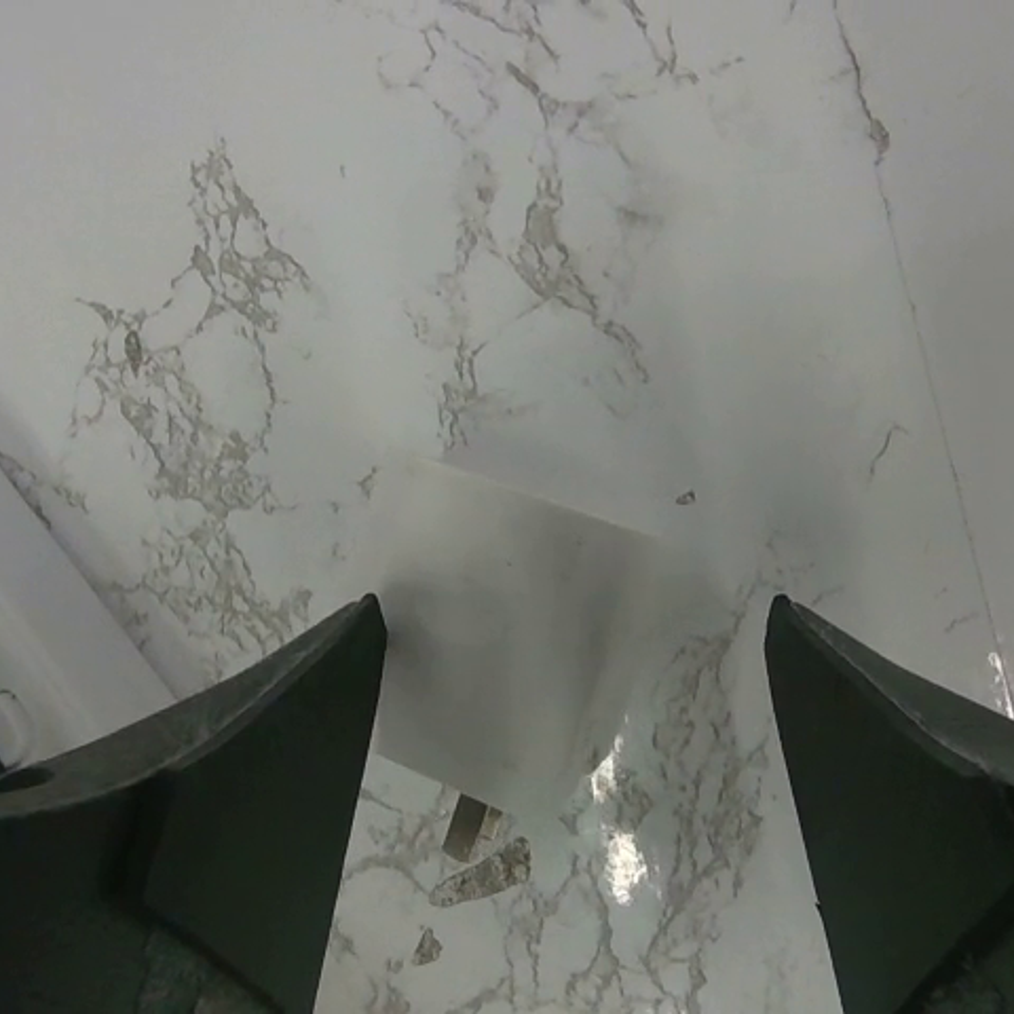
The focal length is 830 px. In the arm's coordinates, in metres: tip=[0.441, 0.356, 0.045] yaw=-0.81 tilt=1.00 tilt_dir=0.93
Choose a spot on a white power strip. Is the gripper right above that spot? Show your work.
White power strip: pixel (45, 670)
Going straight down, the gripper lands at: (598, 621)
Error right in the picture ≈ -0.117 m
Error up in the picture ≈ -0.010 m
Picture right, in the arm's axes = (cos(yaw), sin(yaw)) = (cos(-0.81), sin(-0.81)) = (0.689, -0.724)
Picture up, in the arm's axes = (-sin(yaw), cos(yaw)) = (0.724, 0.689)
Move = error right · picture right + error up · picture up = -0.117 · (0.689, -0.724) + (-0.010) · (0.724, 0.689) = (-0.088, 0.078) m
Goal = tip + move = (0.441, 0.356) + (-0.088, 0.078) = (0.353, 0.434) m
Length of the move = √((-0.088)² + 0.078²) = 0.118 m
Lined up (within 0.02 m)? 0.118 ≥ 0.02, so no
